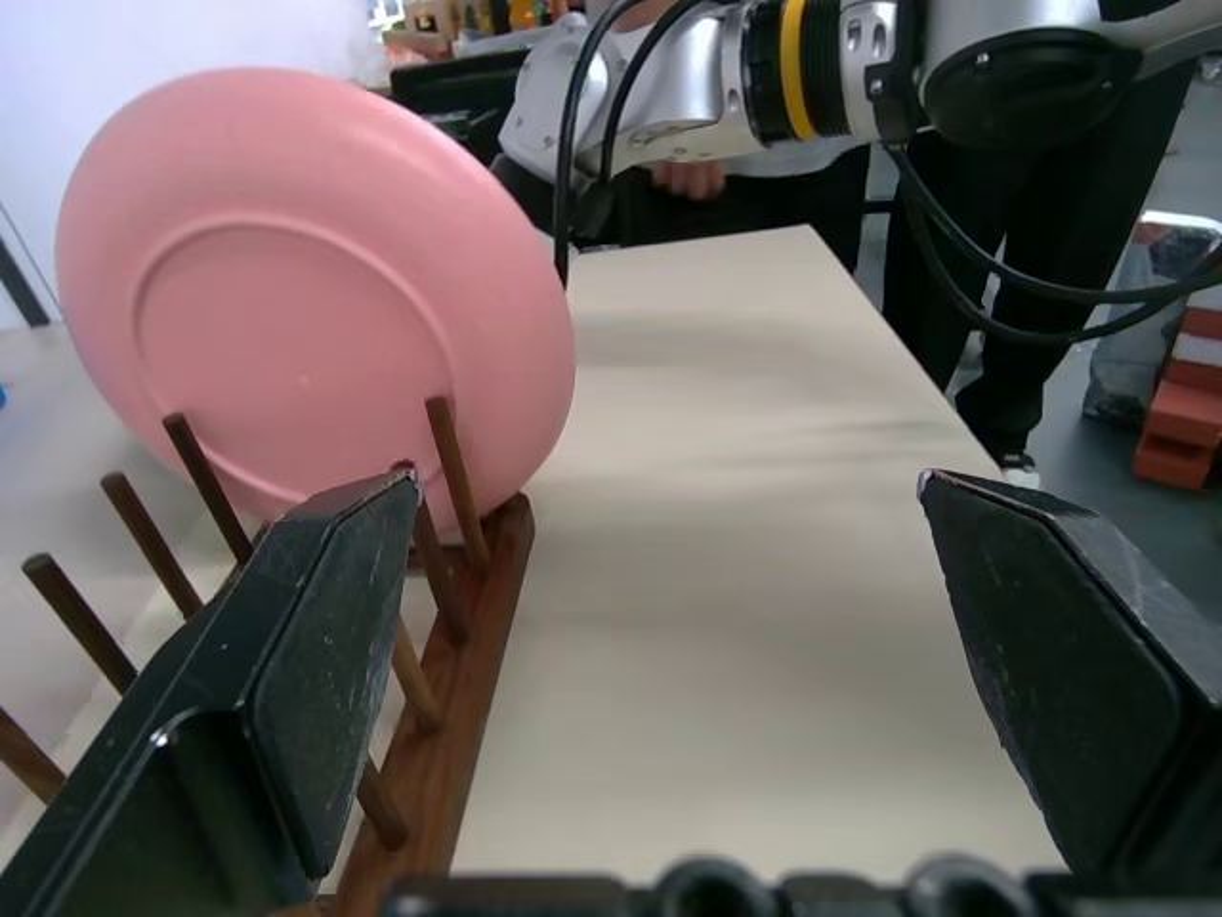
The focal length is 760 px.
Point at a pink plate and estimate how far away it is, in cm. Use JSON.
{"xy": [316, 323], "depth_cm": 26.6}
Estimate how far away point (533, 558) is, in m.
0.36
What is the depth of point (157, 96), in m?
0.24
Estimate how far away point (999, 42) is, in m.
0.26
